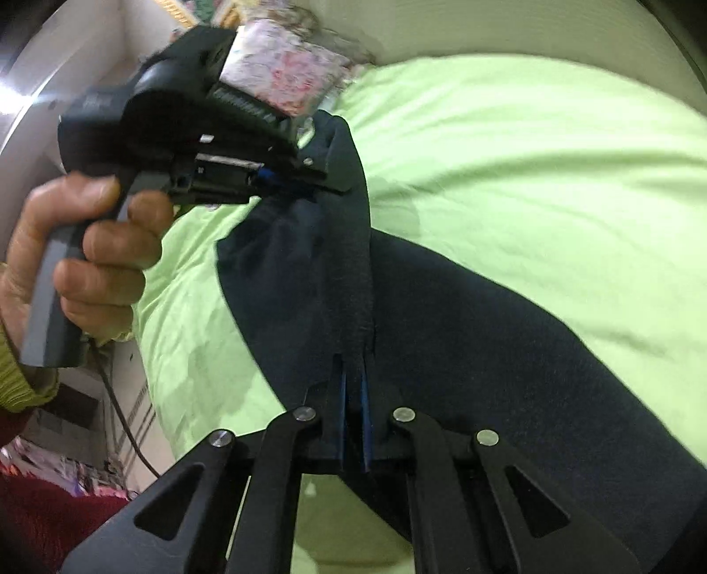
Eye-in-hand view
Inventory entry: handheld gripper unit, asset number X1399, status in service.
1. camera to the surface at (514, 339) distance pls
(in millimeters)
118 millimetres.
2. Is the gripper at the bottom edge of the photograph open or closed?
The gripper at the bottom edge is nearly closed, with its jaws pinching the dark fabric.
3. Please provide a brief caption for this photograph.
Two grippers handling dark fabric
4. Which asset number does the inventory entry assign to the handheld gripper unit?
The inventory entry assigns asset number X1399 to the handheld gripper unit.
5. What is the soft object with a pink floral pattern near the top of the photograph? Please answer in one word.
Pillow
